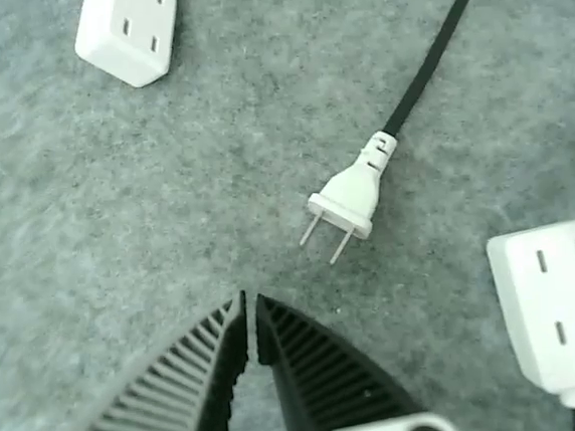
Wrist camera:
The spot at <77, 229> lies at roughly 16.4 centimeters from the camera.
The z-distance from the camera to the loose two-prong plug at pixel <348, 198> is 14.8 centimeters.
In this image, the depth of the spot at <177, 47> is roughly 17.7 centimeters.
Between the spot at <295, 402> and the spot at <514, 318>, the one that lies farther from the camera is the spot at <514, 318>.
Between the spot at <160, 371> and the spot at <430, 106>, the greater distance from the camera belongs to the spot at <430, 106>.
